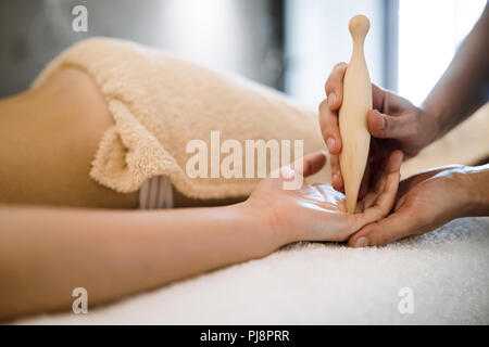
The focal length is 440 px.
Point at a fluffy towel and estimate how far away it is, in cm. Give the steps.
Location: (176, 116)
Edges: (33, 84), (324, 146)
Size in pixels = √((324 - 33)² + (146 - 84)²) = 298 px
Real size ≈ 40.3 cm
Depth = focal length · real size / size in pixels = 440 · 40.3 / 298 = 59.5 cm
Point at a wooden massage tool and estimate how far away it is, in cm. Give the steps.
Location: (355, 115)
Edges: (351, 213), (360, 15)
Size in pixels = √((360 - 351)² + (213 - 15)²) = 198 px
Real size ≈ 20.3 cm
Depth = focal length · real size / size in pixels = 440 · 20.3 / 198 = 45.1 cm
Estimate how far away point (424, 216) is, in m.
0.445
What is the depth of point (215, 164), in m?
0.591
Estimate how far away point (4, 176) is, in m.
0.465
